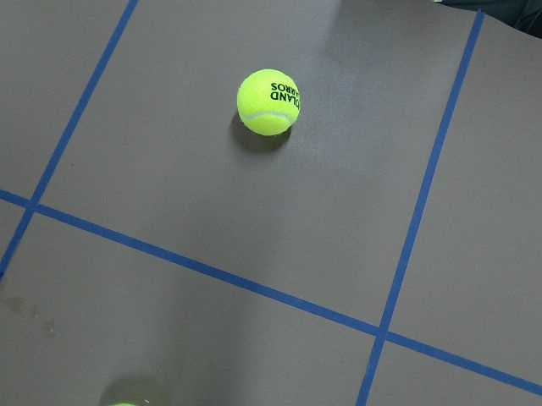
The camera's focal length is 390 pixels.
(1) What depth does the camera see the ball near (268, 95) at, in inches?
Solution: 15.3 inches
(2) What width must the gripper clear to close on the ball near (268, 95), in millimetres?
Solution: 65 millimetres
